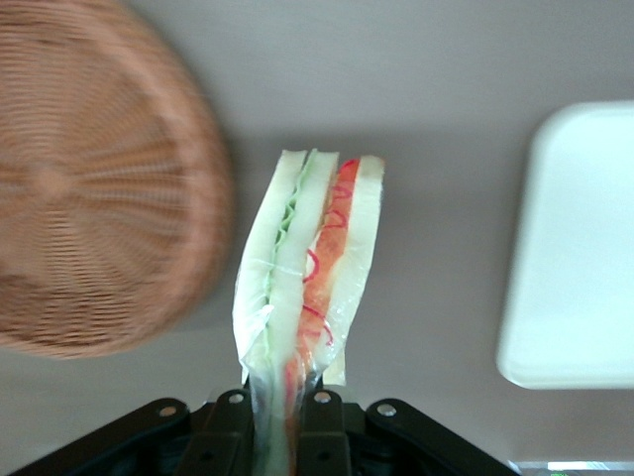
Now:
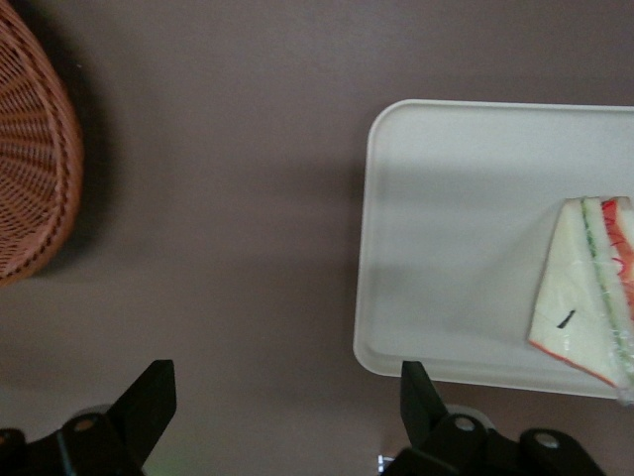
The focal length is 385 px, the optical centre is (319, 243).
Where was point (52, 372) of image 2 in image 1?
hidden
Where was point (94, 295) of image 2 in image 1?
[213, 341]
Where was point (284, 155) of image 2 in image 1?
[443, 174]
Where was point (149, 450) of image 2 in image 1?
on the gripper
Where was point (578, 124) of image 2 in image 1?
out of view
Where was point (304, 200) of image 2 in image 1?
[461, 220]
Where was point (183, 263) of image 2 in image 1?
hidden
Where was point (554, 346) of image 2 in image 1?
out of view
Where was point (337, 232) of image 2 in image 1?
[494, 250]
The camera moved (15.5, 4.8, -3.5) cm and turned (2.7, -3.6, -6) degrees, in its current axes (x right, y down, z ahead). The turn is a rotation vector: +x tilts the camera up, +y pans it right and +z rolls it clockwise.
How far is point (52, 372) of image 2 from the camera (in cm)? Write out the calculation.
In image 1: hidden, so can't triangulate
Depth by eye: about 47.2 cm
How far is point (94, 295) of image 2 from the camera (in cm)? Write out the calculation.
In image 1: (213, 341)
Lens distortion: small
With the camera's turn undone = (213, 341) rotated by (-2.7, 3.6, 6) degrees = (227, 348)
Parallax in x = 227 - 94 = 133 px
Pixels from centre = 227 - 319 = -92 px
Depth = (focal length * move right - pixels from centre * move ahead) / parallax = (385 * 15.5 - (-92) * (-3.5)) / 133 = (5967.5 - 322) / 133 = 5645.5 / 133 = 42.4 cm
